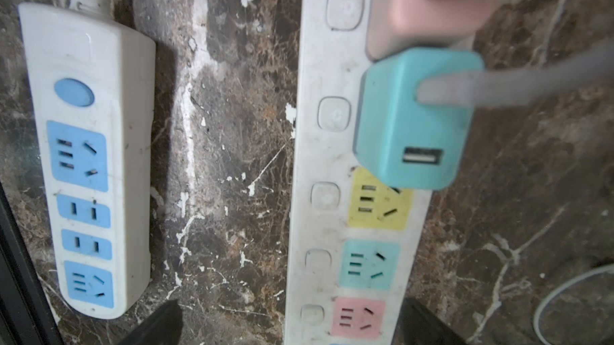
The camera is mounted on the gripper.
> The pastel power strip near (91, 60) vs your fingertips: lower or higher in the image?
higher
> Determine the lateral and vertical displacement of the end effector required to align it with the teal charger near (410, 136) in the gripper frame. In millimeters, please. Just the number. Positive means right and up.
(+39, +67)
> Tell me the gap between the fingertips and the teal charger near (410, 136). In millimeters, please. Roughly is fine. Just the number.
78
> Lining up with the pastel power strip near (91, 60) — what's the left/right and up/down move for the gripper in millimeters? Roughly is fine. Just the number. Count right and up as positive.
(-97, +87)
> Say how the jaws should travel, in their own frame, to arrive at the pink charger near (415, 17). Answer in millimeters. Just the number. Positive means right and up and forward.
(+34, +97, +9)
